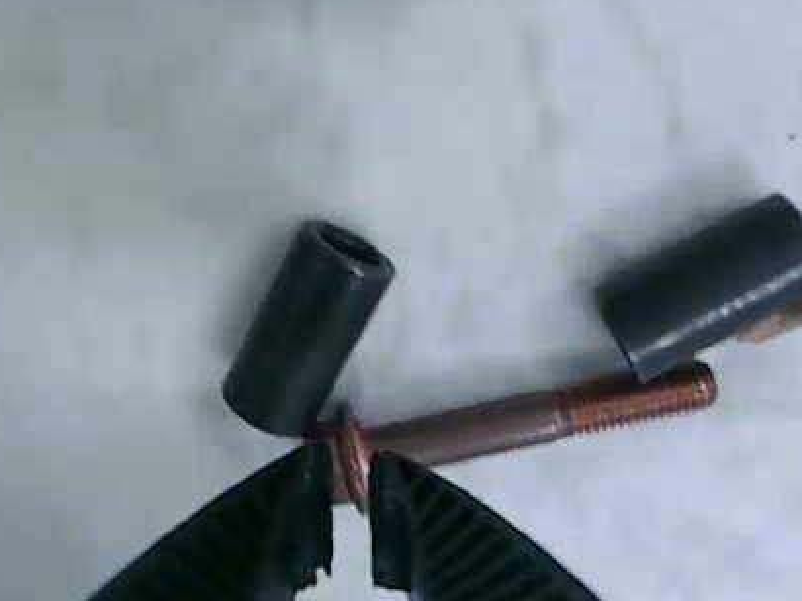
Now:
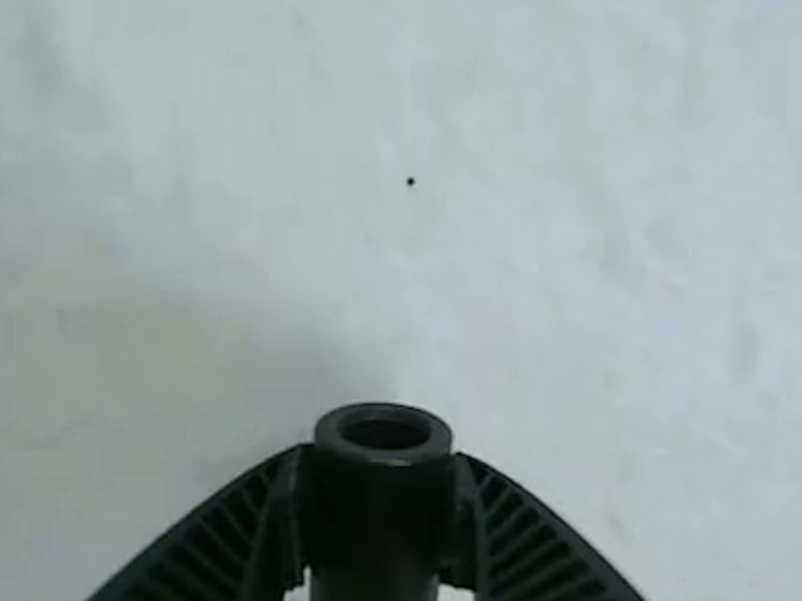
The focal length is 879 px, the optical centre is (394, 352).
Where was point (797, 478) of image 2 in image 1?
out of view
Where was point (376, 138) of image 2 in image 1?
out of view
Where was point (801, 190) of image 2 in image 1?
out of view
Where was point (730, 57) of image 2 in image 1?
out of view
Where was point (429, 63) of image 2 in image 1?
out of view
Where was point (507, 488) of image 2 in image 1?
on the gripper
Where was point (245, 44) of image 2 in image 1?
out of view
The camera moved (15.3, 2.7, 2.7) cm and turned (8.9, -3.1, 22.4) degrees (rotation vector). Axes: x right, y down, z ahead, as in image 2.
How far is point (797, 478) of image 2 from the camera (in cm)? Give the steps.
Match in image 1: out of view, so can't triangulate
Depth ≈ 14.6 cm
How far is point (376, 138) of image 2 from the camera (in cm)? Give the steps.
Match in image 1: out of view, so can't triangulate
Depth ≈ 13.1 cm
